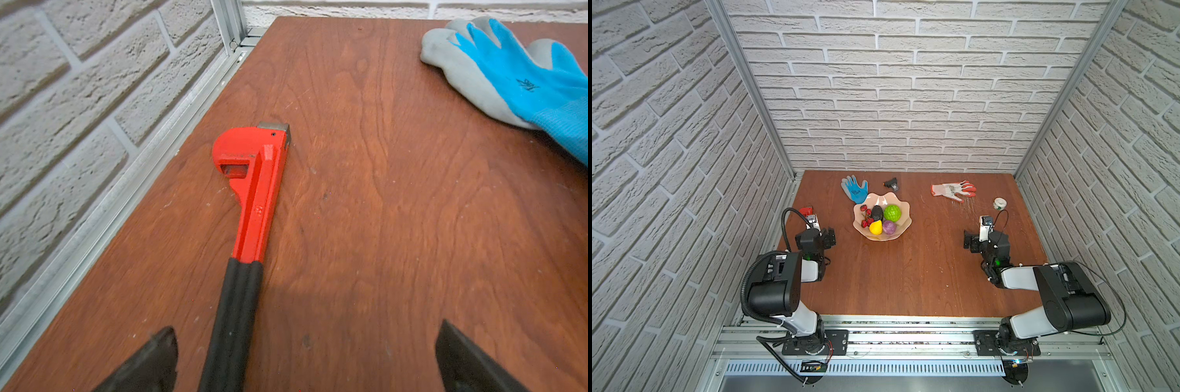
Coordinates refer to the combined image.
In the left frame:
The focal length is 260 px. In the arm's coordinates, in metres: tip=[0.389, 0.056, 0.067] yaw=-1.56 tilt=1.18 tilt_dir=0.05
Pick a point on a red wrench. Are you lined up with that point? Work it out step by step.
Red wrench: pixel (255, 174)
Going straight down, the gripper lands at: (317, 367)
Gap right in the image ≈ -0.042 m
Gap up in the image ≈ 0.112 m
Image right, in the arm's axes = (cos(yaw), sin(yaw)) = (cos(-1.56), sin(-1.56)) = (0.011, -1.000)
Image up, in the arm's axes = (-sin(yaw), cos(yaw)) = (1.000, 0.011)
Move = gap right × image right + gap up × image up = -0.042 × (0.011, -1.000) + 0.112 × (1.000, 0.011) = (0.112, 0.043) m
Goal = tip + move = (0.389, 0.056) + (0.112, 0.043) = (0.501, 0.099) m
Length of the move = √(0.112² + 0.043²) = 0.120 m
Lined up (within 0.02 m)? 0.120 ≥ 0.02, so no
